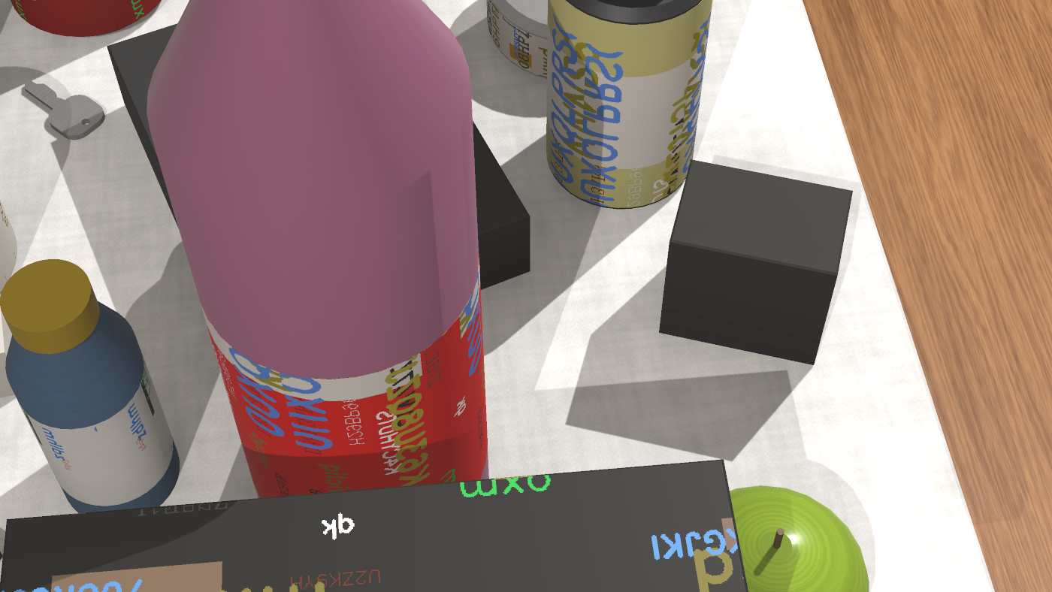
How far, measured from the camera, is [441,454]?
1.755 feet

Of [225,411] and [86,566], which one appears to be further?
[225,411]

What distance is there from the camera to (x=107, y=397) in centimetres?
55.5

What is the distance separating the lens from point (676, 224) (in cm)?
62.2

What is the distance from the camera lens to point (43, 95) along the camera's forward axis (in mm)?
745

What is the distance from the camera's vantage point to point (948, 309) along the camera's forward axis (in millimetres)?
1577

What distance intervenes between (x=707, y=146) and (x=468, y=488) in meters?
0.326

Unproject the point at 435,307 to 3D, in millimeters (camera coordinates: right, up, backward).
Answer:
(-26, -3, -469)

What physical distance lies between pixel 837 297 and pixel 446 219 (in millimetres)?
283

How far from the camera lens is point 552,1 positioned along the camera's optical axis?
2.071 feet

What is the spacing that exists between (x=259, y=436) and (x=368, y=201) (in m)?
0.137

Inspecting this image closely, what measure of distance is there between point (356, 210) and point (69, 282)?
16.6cm

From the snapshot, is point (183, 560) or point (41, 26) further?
point (41, 26)

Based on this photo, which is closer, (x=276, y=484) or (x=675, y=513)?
(x=675, y=513)

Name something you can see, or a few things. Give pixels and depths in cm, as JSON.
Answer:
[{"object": "key", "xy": [68, 111], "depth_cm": 73.8}, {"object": "box", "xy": [754, 261], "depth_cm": 61.4}]

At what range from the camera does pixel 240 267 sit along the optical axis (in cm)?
43.6

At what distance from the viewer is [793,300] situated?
24.70 inches

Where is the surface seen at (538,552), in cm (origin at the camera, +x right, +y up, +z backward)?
(0.3, -6.9, -43.1)
